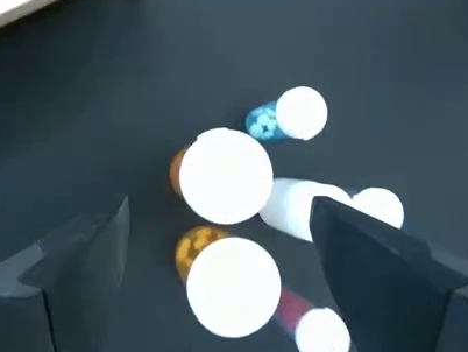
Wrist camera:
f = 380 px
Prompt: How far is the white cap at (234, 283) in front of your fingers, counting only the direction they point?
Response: 5.6 centimetres

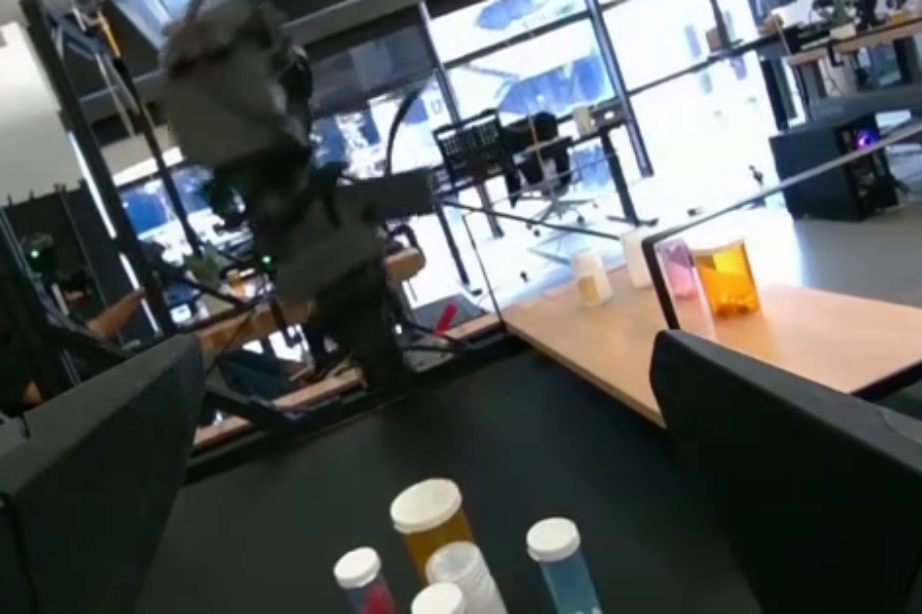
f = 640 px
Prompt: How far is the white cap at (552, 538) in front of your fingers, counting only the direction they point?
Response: 15.4 centimetres

